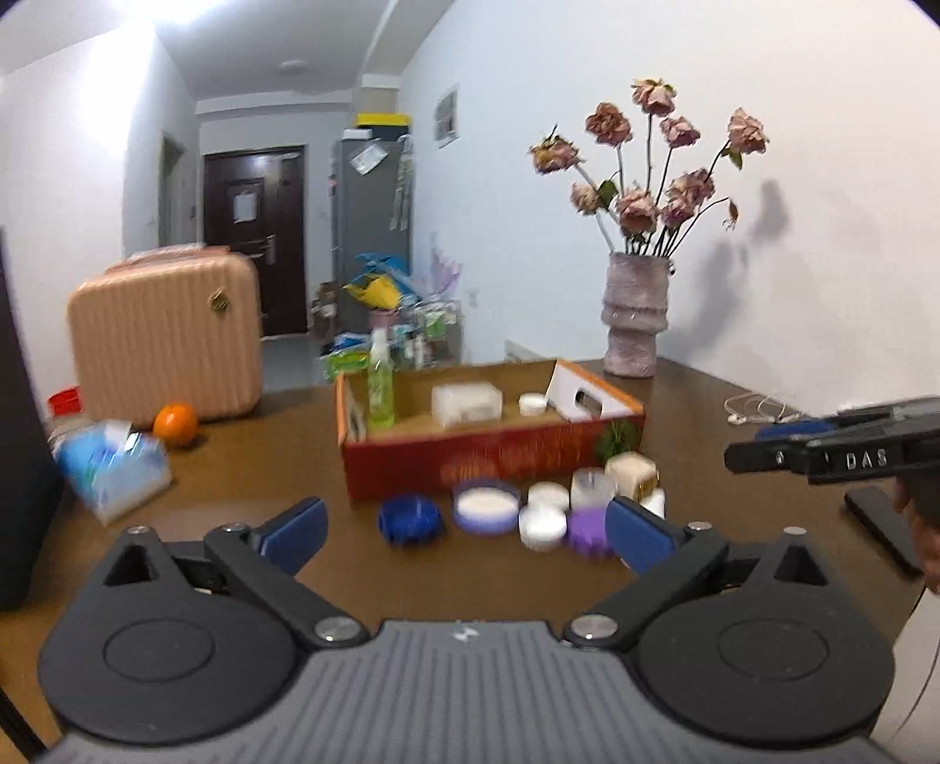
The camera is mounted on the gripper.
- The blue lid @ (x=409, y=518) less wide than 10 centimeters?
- yes
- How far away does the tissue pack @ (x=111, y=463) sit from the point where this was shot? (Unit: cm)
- ~33.1 centimeters
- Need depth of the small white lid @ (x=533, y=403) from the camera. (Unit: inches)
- ~24.8 inches
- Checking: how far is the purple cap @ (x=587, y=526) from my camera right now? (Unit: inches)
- ~13.8 inches
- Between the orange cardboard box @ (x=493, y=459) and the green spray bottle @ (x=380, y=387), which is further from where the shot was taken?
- the green spray bottle
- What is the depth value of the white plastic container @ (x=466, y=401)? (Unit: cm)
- ~57.8 centimeters
